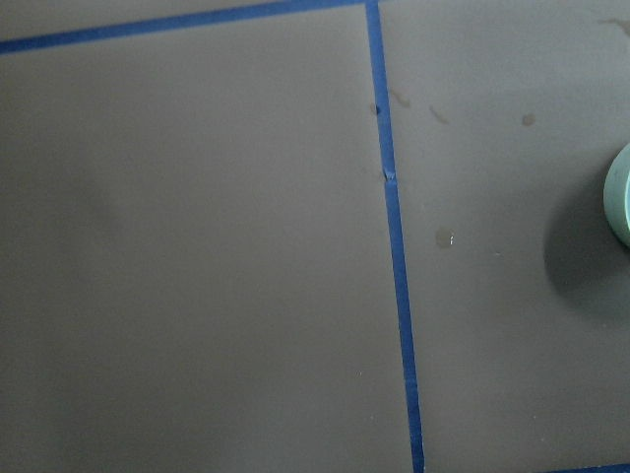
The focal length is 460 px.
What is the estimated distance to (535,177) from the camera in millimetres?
344

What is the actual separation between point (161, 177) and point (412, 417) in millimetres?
273

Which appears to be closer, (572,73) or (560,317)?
(572,73)

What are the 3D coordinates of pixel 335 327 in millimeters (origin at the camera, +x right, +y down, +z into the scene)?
(16, 70, 361)

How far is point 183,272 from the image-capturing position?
35.8 centimetres

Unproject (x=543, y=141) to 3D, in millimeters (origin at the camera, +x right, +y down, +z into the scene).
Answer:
(170, -73, 341)

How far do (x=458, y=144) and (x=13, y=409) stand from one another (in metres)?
0.414

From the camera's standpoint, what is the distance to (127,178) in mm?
350

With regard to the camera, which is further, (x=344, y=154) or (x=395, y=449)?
(x=395, y=449)

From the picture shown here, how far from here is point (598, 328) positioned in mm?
357

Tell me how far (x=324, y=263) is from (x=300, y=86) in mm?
134

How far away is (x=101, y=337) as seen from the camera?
0.365 metres

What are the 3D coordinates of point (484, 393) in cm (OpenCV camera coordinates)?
(13.5, 12.3, 36.5)

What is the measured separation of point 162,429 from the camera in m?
0.373

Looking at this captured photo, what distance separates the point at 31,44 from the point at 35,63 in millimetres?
14

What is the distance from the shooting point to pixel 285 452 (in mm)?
373

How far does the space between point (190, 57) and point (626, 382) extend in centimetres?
42.1

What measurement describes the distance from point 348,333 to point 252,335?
0.076 m

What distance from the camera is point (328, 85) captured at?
1.113 feet

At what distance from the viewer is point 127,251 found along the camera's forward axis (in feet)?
1.169
